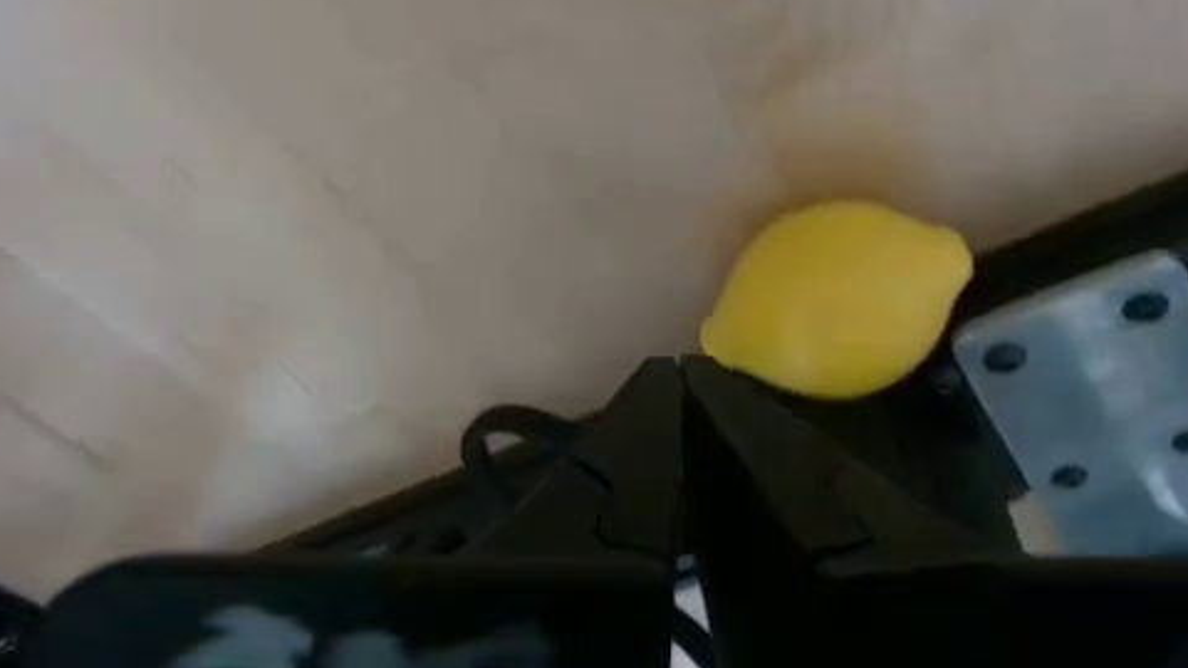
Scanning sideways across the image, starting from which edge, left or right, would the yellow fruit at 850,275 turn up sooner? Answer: right
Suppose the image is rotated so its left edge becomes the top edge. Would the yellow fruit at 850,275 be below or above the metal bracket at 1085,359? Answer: above
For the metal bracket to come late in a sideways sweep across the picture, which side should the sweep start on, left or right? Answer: left
